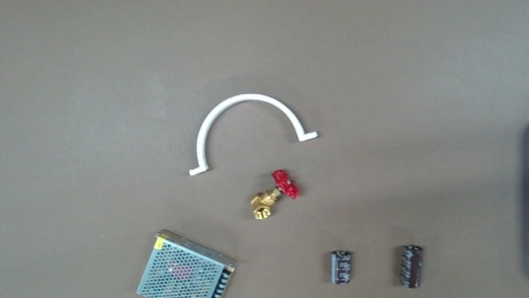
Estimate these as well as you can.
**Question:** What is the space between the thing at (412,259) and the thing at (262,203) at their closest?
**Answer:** 18.5 centimeters

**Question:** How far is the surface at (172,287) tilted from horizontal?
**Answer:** 7 degrees

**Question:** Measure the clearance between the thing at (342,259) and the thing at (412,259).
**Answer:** 8.0 centimeters

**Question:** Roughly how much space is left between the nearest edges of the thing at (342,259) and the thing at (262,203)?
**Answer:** 10.8 centimeters

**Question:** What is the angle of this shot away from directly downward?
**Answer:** 5 degrees

